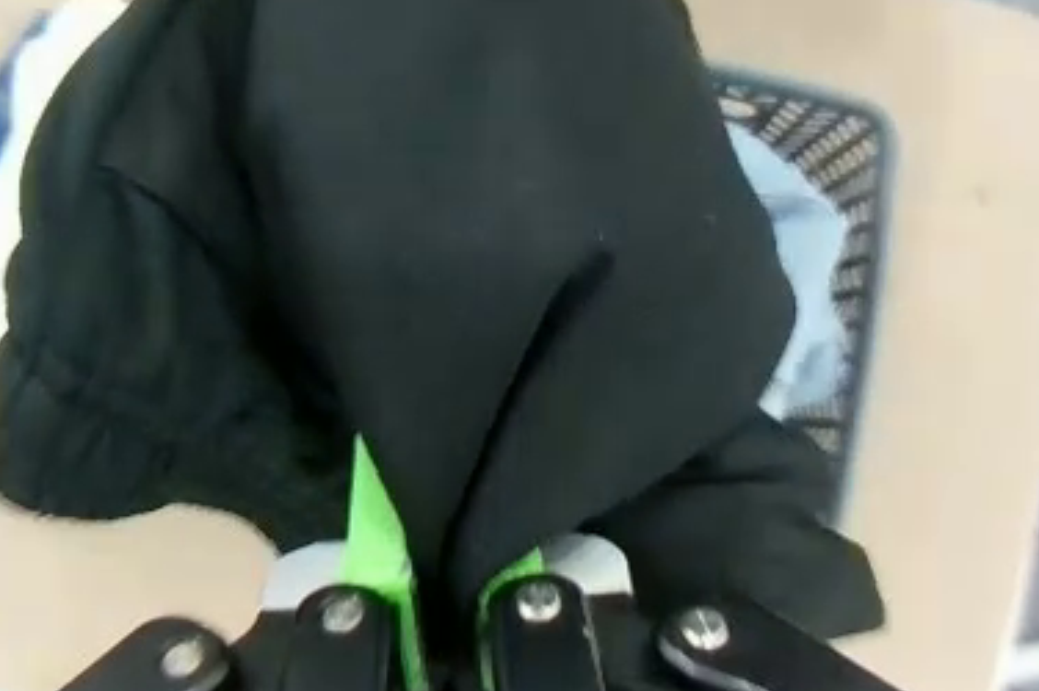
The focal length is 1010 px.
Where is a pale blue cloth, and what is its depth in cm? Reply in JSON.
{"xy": [805, 219], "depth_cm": 46.4}
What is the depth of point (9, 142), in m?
0.581
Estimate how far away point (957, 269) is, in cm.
61.5
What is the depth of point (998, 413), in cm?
59.9
